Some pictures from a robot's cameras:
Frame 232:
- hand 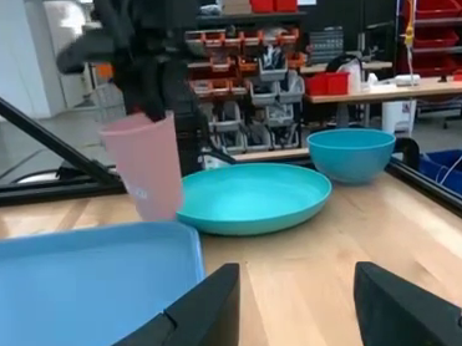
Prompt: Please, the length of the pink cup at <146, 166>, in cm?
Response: 12.6

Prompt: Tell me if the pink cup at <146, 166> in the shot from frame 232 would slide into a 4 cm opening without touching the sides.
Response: no

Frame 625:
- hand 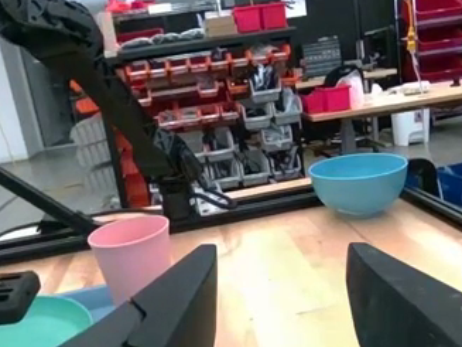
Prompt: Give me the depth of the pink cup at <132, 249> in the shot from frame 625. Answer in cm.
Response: 45.1

